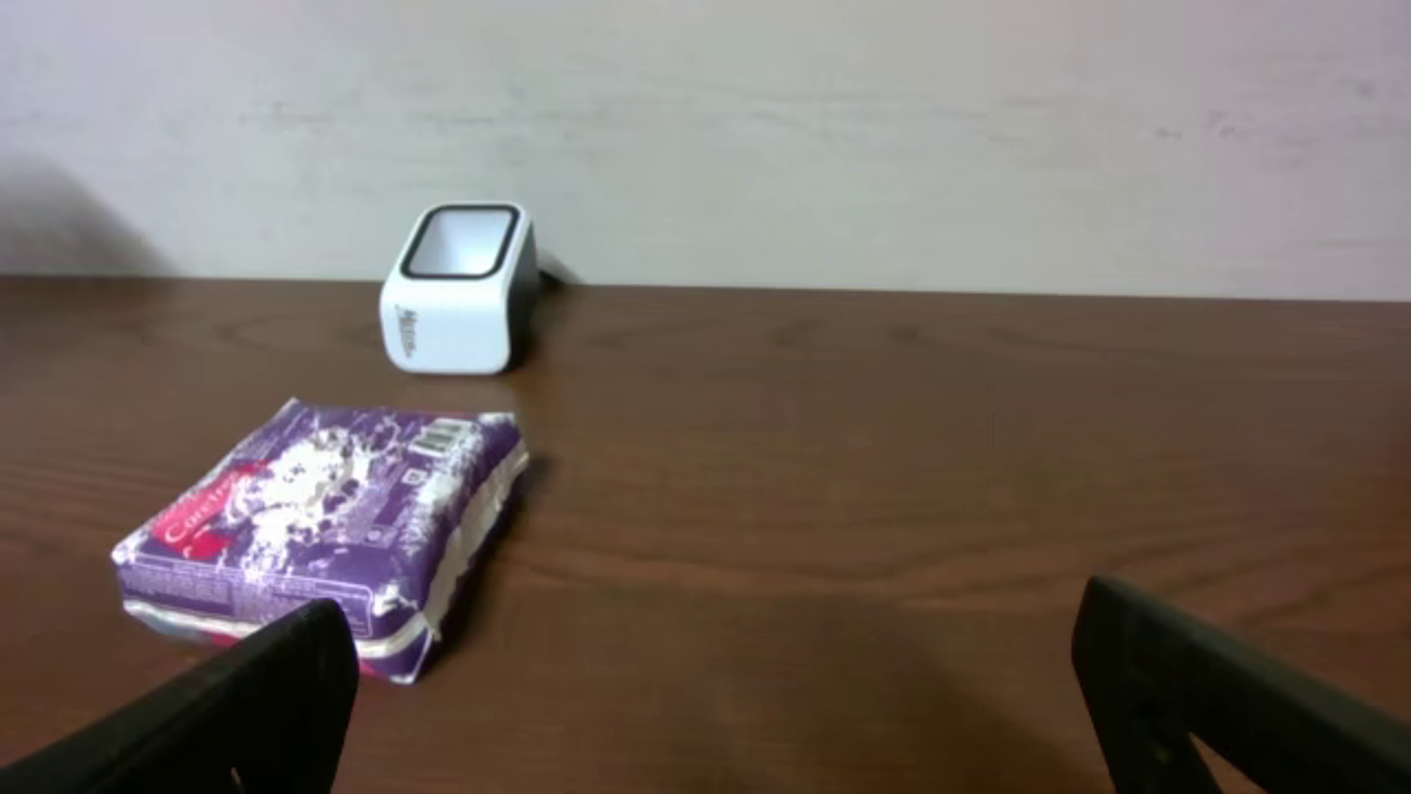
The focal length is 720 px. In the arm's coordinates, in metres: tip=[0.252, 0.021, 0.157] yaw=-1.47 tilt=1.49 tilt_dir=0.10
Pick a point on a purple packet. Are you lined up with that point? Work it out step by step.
Purple packet: pixel (345, 506)
Spot straight below the gripper: below the picture
Offset right in the picture ≈ -0.145 m
Offset up in the picture ≈ 0.160 m
Picture right, in the arm's axes = (cos(yaw), sin(yaw)) = (cos(-1.47), sin(-1.47)) = (0.101, -0.995)
Picture up, in the arm's axes = (-sin(yaw), cos(yaw)) = (0.995, 0.101)
Move = offset right * picture right + offset up * picture up = -0.145 * (0.101, -0.995) + 0.160 * (0.995, 0.101) = (0.145, 0.160) m
New position = tip + move = (0.252, 0.021) + (0.145, 0.160) = (0.397, 0.181) m
Length of the move = sqrt(0.145^2 + 0.160^2) = 0.216 m
Lined up (within 0.02 m)? 0.216 >= 0.02, so no
